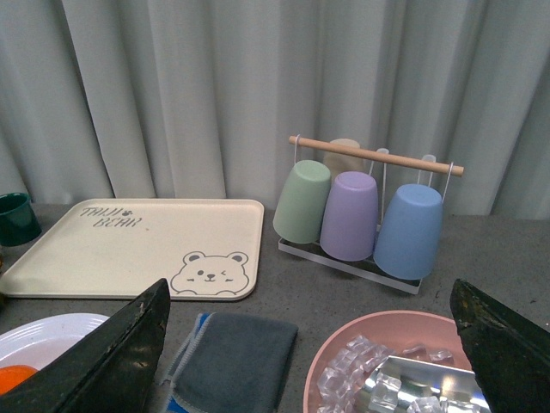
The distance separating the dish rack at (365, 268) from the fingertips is 16.8 inches.
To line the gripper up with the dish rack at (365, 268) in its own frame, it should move 4.9 inches right and 10.1 inches down.
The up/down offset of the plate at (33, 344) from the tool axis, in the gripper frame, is 10.2 inches down.
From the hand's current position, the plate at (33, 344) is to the left.
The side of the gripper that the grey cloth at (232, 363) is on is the left.
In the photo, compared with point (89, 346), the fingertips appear higher.
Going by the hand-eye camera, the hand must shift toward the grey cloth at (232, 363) down.
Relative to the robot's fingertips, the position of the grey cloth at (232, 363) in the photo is lower.
